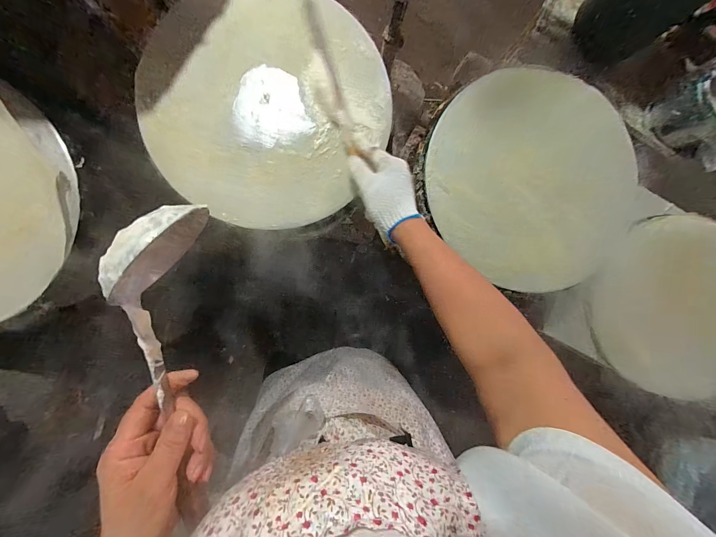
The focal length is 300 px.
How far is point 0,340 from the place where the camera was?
58.0 cm

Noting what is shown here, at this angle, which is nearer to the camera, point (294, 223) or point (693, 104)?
point (294, 223)

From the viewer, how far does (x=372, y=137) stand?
491mm

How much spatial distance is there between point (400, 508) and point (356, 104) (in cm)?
51.2

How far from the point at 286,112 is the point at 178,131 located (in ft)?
0.541

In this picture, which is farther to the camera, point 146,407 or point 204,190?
point 204,190

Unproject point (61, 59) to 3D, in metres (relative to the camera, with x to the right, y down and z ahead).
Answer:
(-0.600, -0.423, 0.618)

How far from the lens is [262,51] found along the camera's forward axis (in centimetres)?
47.0

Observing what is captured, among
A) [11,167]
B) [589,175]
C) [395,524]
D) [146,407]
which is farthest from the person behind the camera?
[589,175]

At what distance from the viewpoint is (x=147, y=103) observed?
456 millimetres

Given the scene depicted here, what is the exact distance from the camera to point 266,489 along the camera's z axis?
23.7cm

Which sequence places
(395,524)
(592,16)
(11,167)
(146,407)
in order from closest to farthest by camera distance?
(395,524) < (146,407) < (11,167) < (592,16)

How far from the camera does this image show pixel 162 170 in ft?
1.541

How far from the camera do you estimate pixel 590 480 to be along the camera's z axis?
19.5cm

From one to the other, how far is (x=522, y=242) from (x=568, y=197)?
4.78 inches

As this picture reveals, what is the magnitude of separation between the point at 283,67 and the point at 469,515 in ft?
1.913

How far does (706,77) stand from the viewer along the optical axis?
54.8 centimetres

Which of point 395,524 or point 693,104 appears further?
point 693,104

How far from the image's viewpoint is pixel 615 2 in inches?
22.03

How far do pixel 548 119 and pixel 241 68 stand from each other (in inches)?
20.33

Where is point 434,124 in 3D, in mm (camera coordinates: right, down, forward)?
(130, -243, 516)

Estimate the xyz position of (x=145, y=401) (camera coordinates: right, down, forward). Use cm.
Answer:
(-18.5, 11.6, 26.6)

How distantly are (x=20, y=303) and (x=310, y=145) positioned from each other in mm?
499
